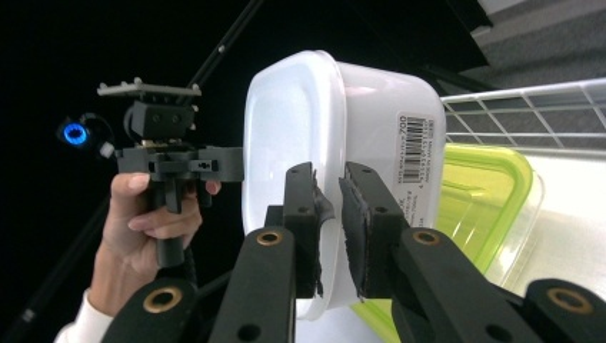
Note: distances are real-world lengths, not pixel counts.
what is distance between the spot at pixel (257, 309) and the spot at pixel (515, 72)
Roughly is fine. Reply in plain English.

I get 1698 mm.

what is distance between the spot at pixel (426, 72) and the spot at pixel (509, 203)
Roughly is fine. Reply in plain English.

I get 1494 mm.

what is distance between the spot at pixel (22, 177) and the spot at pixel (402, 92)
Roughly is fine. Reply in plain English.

I get 1179 mm.

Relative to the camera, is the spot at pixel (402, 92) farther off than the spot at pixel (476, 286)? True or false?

True.

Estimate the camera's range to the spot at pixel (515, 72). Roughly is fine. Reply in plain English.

About 1375 mm.

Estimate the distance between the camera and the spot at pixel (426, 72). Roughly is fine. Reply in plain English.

Somewhere near 1464 mm.

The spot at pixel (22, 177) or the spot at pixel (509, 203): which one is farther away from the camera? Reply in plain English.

I'd go with the spot at pixel (22, 177).

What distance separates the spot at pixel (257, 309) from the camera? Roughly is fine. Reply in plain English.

Around 50 mm.

